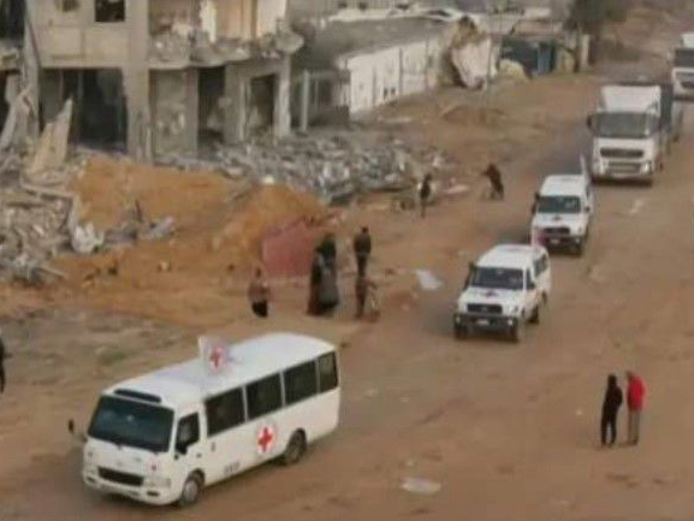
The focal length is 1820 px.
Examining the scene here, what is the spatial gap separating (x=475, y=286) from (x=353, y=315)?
284cm

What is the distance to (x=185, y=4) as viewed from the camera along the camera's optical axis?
191 feet

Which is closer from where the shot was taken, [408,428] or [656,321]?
[408,428]

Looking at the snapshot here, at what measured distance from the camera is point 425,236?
46316mm

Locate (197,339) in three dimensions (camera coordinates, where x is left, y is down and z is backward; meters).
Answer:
(2.79, 1.48, -34.05)

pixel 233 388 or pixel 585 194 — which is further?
pixel 585 194

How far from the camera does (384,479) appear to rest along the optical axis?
26.3 meters

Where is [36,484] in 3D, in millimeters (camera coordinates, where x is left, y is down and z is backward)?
(4368, 3150, -25674)

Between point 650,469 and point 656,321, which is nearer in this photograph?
point 650,469

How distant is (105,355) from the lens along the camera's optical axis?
109ft

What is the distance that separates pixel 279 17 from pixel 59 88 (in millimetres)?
10649

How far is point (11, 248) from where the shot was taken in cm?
4004

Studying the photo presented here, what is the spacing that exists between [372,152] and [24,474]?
108 ft

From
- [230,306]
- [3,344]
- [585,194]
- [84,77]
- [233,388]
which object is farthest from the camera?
[84,77]

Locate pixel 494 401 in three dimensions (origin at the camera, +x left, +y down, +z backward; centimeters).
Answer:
(-254, 242, -3121)

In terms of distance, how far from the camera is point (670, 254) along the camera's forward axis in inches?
1780

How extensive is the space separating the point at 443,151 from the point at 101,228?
67.6ft

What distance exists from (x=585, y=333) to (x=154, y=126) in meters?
23.1

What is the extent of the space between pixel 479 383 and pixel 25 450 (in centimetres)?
889

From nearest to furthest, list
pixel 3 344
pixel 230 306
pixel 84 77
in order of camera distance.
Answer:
pixel 3 344 → pixel 230 306 → pixel 84 77

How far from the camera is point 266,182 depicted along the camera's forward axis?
46.3 m

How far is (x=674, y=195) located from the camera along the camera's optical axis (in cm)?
5390

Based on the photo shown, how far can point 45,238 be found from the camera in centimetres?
4125
